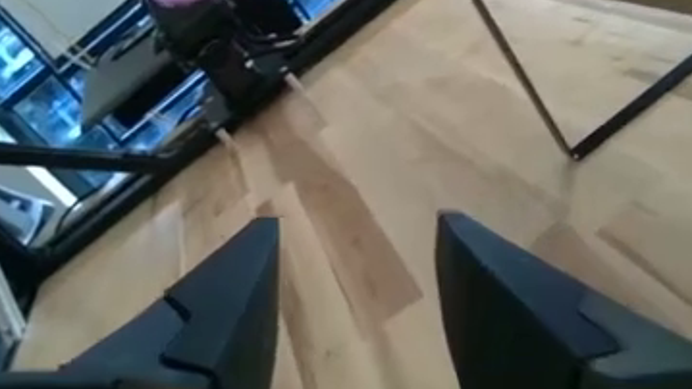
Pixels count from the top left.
Input: Need depth of pixel (x=586, y=266) from the camera. In mm, please.
Output: 312
Input: Need depth of pixel (x=259, y=37) from the camera. In mm, please.
Output: 801
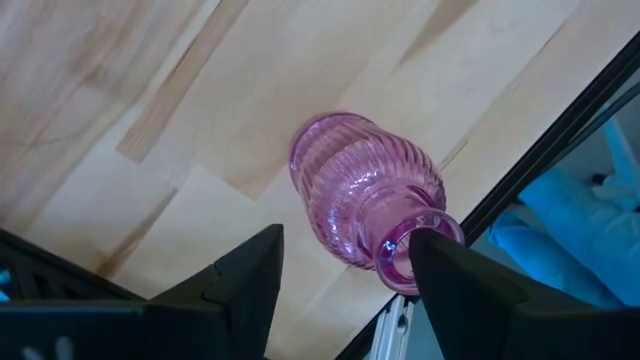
Input: Need depth of pixel (x=553, y=71) from the camera. In mm, please.
Output: 227
Input: Need depth of pixel (x=579, y=185) from the camera. In mm, please.
Output: 939
